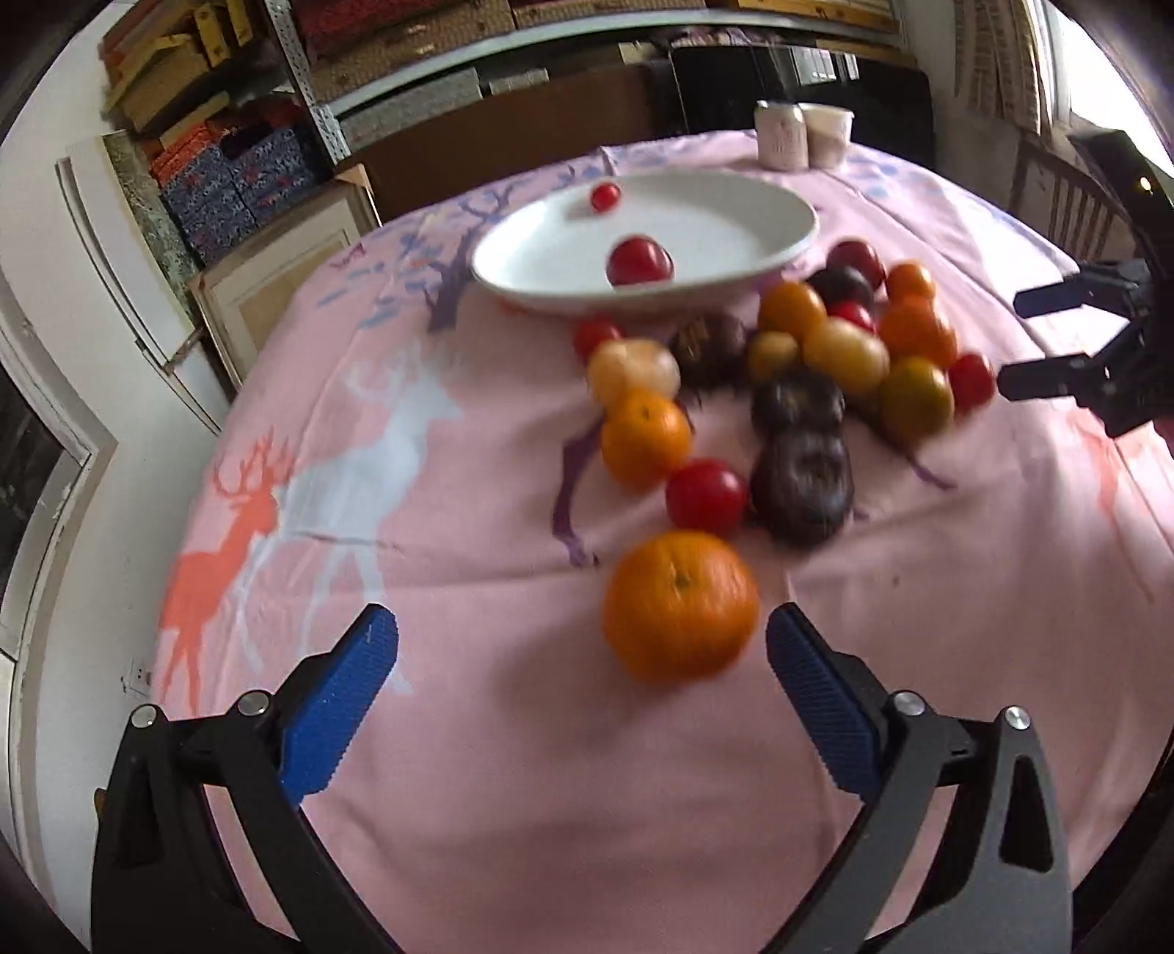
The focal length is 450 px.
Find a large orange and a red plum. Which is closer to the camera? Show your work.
Large orange: pixel (679, 606), depth ≈ 11.1 cm
Red plum: pixel (639, 261), depth ≈ 22.9 cm
Comparison: 11.1 < 22.9
Closer to the camera: large orange
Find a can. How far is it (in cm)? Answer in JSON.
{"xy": [782, 136], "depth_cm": 37.2}
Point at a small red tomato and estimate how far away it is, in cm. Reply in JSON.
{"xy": [606, 197], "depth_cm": 34.9}
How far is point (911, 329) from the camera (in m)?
0.16
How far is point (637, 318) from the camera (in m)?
0.24
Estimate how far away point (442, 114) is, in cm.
84.0
